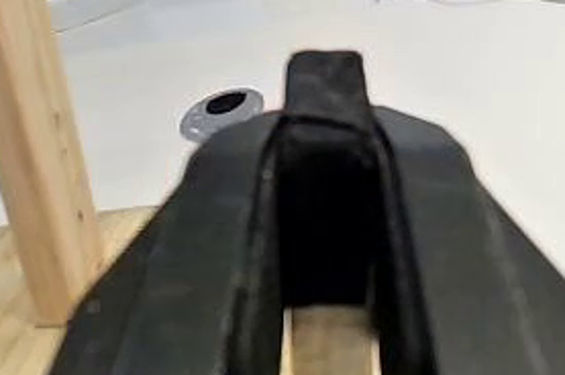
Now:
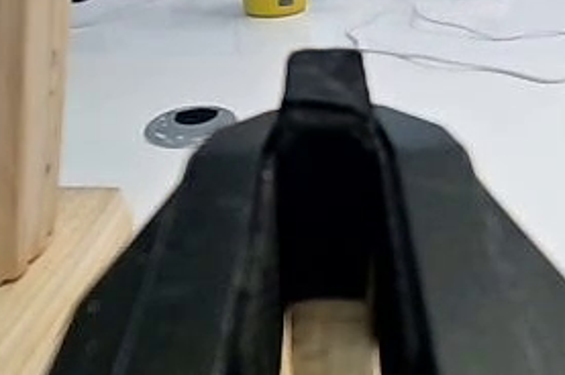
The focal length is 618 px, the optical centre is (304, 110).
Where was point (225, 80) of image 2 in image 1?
[252, 54]
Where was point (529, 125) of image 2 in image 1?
[557, 60]
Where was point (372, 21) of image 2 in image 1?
out of view
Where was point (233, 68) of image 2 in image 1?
[258, 37]
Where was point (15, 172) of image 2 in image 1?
[51, 226]
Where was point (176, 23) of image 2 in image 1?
out of view
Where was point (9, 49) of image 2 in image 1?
[14, 122]
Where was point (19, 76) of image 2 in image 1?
[30, 143]
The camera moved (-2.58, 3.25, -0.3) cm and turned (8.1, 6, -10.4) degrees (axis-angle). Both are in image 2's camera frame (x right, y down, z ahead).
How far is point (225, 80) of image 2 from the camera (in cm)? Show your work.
Match in image 1: (252, 54)
Lens distortion: small
Corrected for the turn = (252, 54) rotated by (-8.1, -6, 10.4) degrees = (190, 127)
Disparity in y = 127 − 80 = 47 px
Pixels from centre = 127 − 110 = 17 px
Depth = (focal length × move down − pixels from centre × move ahead) ÷ disparity = (618 × 3.25 − 17 × (-0.3)) ÷ 47 = (2008.5 − (-5.1)) ÷ 47 = 2013.6 ÷ 47 = 42.8 cm
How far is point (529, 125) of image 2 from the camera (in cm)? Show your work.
Match in image 1: (557, 60)
Lens distortion: small
Corrected for the turn = (557, 60) rotated by (-8.1, -6, 10.4) degrees = (482, 187)
Disparity in y = 187 − 125 = 62 px
Pixels from centre = 187 − 110 = 77 px
Depth = (focal length × move down − pixels from centre × move ahead) ÷ disparity = (618 × 3.25 − 77 × (-0.3)) ÷ 62 = (2008.5 − (-23.1)) ÷ 62 = 2031.6 ÷ 62 = 32.8 cm
